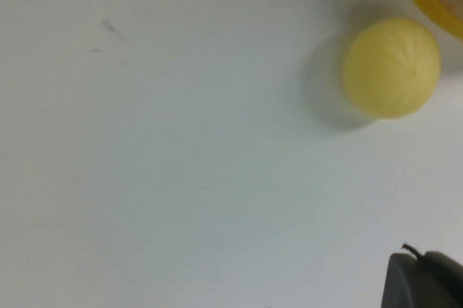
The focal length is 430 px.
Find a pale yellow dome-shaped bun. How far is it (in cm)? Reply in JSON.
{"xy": [393, 60], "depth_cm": 22.6}
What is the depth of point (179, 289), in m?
0.241
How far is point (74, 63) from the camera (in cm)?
21.9
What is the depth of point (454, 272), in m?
0.104
